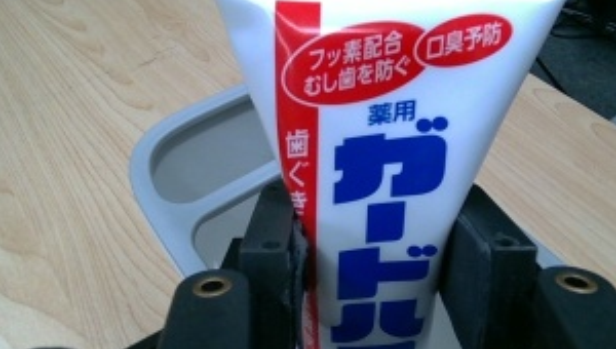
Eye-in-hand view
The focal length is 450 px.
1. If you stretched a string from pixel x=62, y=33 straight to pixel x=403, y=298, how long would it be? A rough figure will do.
0.38 m
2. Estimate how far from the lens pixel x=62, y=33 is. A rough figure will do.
Estimated at 0.37 m.
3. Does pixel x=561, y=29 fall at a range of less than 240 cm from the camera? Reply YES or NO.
YES
